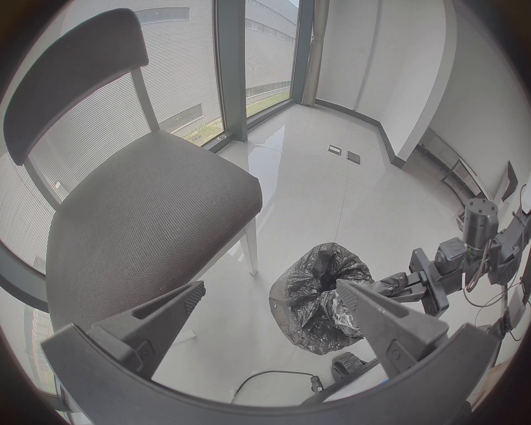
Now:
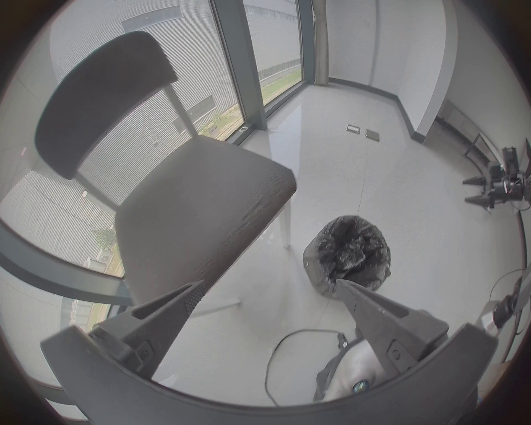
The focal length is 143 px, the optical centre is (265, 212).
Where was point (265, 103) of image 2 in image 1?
[248, 115]
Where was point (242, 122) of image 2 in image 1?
[222, 130]
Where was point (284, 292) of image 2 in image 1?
[249, 326]
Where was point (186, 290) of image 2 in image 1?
on the gripper
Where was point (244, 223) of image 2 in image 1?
[165, 260]
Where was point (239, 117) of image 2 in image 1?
[221, 125]
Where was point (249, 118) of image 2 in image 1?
[229, 127]
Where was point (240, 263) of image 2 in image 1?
hidden
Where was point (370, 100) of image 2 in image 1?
[353, 124]
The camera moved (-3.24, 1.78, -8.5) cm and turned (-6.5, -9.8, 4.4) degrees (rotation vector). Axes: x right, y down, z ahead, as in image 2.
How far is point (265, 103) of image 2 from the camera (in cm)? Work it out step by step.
In image 1: (248, 115)
Lens distortion: too large to triangulate
Estimated depth ≈ 117.6 cm
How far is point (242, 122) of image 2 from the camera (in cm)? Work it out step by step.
In image 1: (222, 130)
Lens distortion: too large to triangulate
Estimated depth ≈ 105.1 cm
